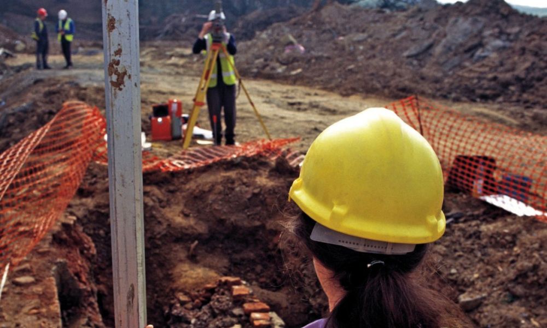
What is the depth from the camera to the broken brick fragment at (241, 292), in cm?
365.4
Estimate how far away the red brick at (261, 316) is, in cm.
340.4
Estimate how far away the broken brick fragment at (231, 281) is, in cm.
387.1
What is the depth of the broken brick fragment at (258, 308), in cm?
351.8
